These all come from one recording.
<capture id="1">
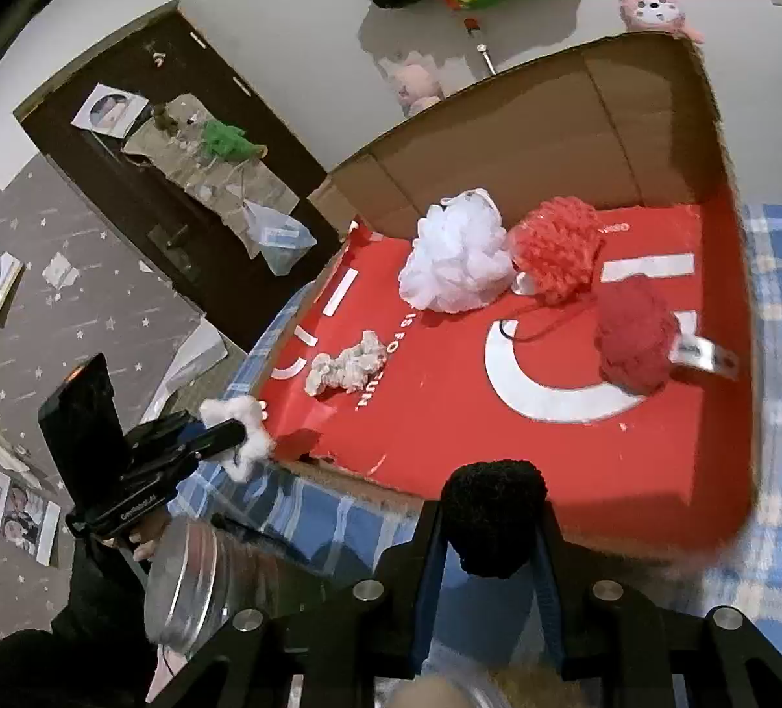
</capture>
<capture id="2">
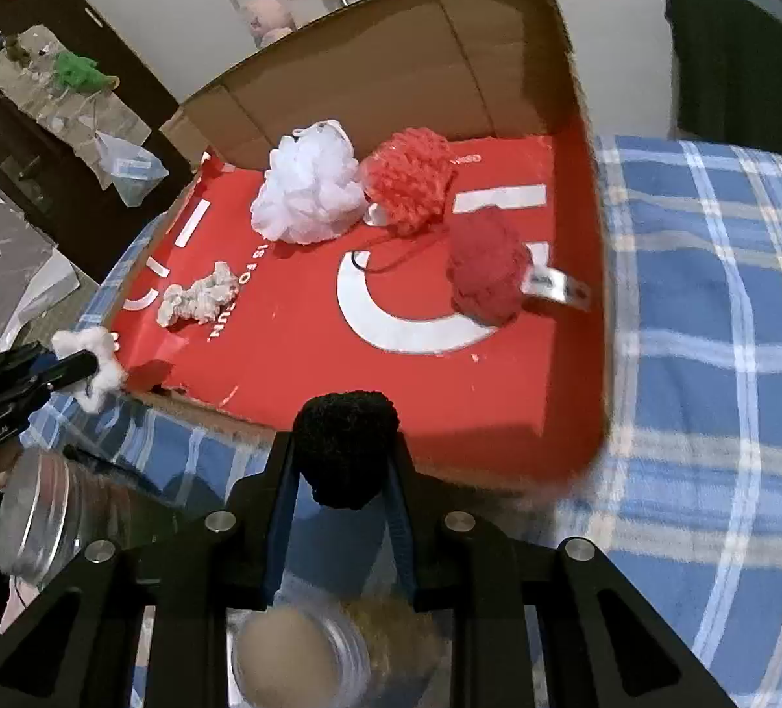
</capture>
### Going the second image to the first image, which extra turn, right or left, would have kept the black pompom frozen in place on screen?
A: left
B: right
B

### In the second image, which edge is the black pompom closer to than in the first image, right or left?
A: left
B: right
A

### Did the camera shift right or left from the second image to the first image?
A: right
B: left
B

